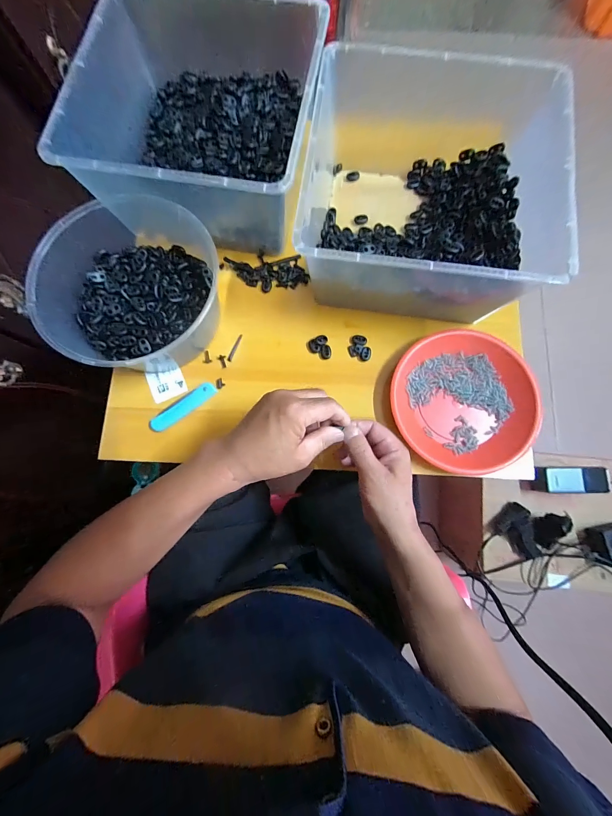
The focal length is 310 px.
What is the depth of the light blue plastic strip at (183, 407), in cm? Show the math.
Edge pixels: (151, 430), (214, 385)
Physical size ≈ 11.0 cm
Size in the image = √((214 - 151)² + (430 - 385)²) = 77 px
Distance from the camera = focal length · physical size / size in the image = 310 · 11.0 / 77 = 44.3 cm
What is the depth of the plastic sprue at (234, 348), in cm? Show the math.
Edge pixels: (241, 334), (228, 362)
Physical size ≈ 4.5 cm
Size in the image = √((241 - 228)² + (362 - 334)²) = 31 px
Distance from the camera = focal length · physical size / size in the image = 310 · 4.5 / 31 = 45.0 cm
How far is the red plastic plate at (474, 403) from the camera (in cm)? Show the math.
Edge pixels: (390, 405), (541, 405)
Physical size ≈ 20.8 cm
Size in the image = 541 - 390 = 151 px
Distance from the camera = focal length · physical size / size in the image = 310 · 20.8 / 151 = 42.7 cm
